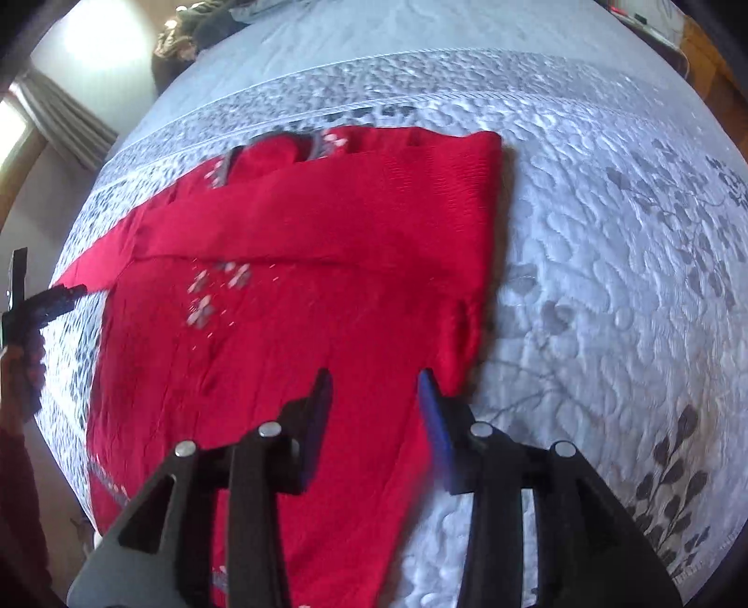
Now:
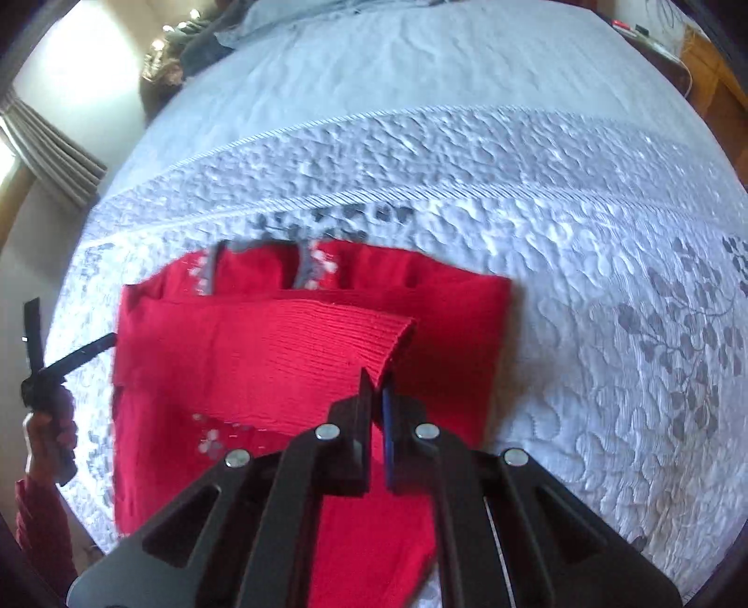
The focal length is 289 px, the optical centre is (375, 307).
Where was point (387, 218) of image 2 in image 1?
[392, 114]
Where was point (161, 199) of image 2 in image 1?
[178, 135]
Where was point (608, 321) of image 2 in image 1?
[599, 177]
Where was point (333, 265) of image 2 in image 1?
[343, 141]
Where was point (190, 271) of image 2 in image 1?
[205, 175]
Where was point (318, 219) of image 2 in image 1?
[330, 121]
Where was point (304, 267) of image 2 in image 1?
[316, 149]
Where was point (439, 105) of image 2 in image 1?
[438, 48]
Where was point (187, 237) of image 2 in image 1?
[203, 154]
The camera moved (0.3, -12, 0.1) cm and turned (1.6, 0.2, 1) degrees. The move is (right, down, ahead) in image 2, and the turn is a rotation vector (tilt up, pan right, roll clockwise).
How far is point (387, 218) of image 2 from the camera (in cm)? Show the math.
In image 1: (392, 114)
Lens distortion: too large to triangulate
Depth by eye ~ 27.1 cm
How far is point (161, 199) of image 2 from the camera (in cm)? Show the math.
In image 1: (178, 135)
Lens distortion: too large to triangulate
Depth by eye ~ 40.3 cm
